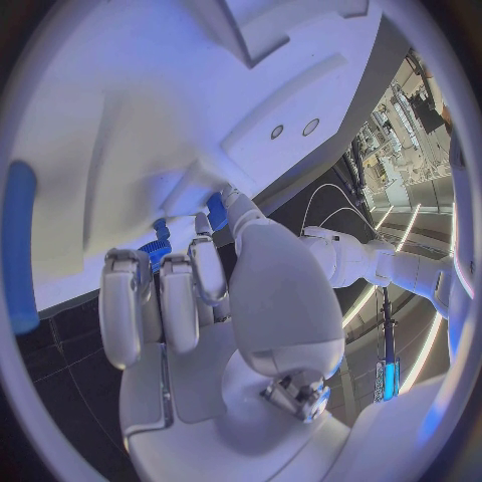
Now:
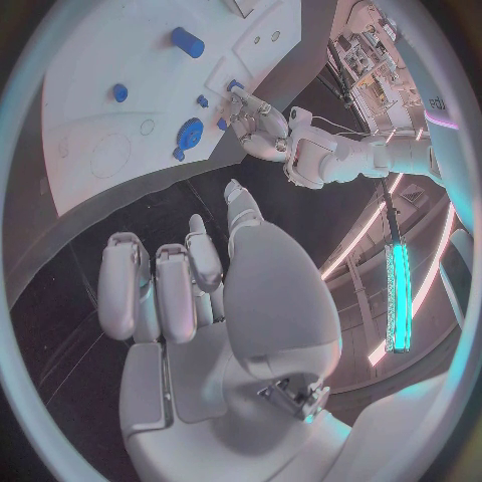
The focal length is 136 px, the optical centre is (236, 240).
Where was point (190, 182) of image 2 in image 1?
hidden
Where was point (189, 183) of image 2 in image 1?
hidden
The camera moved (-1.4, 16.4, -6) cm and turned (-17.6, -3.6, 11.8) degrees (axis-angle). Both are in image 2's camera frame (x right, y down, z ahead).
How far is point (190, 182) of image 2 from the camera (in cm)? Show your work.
In image 1: hidden, so can't triangulate
Depth ~ 88.6 cm
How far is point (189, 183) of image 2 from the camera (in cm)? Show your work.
In image 1: hidden, so can't triangulate
Depth ~ 88.0 cm
